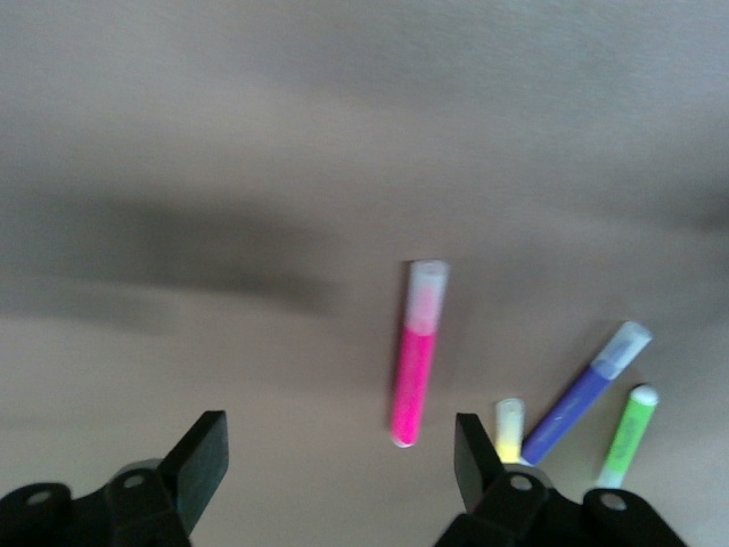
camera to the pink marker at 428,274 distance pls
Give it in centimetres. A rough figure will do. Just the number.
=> 20
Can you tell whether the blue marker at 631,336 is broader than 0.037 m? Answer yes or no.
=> no
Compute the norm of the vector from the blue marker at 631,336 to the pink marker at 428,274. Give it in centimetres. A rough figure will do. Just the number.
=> 14
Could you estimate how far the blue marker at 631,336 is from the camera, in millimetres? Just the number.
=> 250
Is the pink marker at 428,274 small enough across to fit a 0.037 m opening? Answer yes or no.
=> yes
